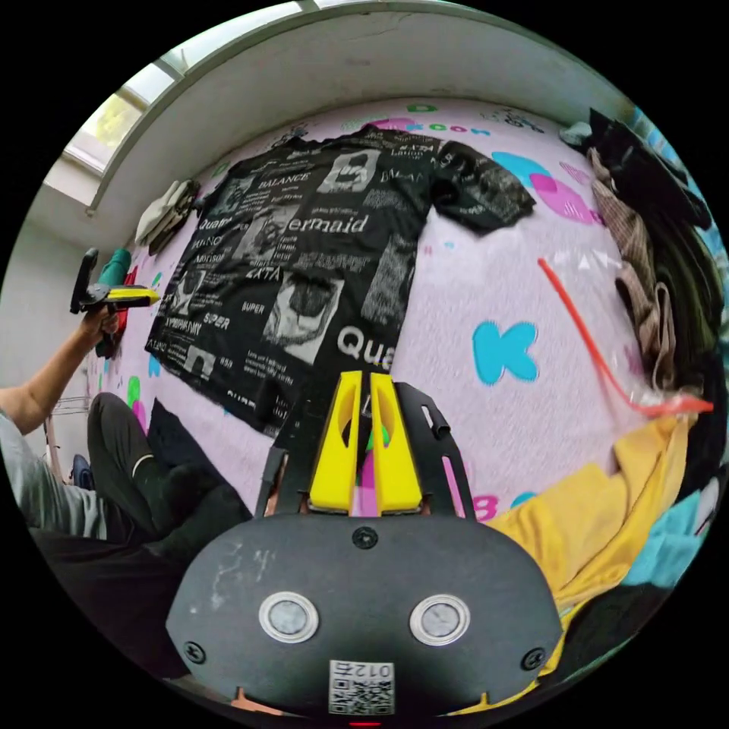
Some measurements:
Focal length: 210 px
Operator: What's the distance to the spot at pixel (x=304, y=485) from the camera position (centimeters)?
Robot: 6.1 centimeters
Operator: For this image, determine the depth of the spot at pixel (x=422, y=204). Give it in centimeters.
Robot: 26.3 centimeters
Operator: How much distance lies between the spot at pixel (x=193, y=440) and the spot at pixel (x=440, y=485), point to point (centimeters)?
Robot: 43.1 centimeters
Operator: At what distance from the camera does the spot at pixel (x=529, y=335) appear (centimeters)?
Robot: 21.9 centimeters
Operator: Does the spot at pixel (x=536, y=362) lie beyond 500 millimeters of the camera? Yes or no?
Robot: no
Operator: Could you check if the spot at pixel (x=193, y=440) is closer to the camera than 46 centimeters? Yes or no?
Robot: yes
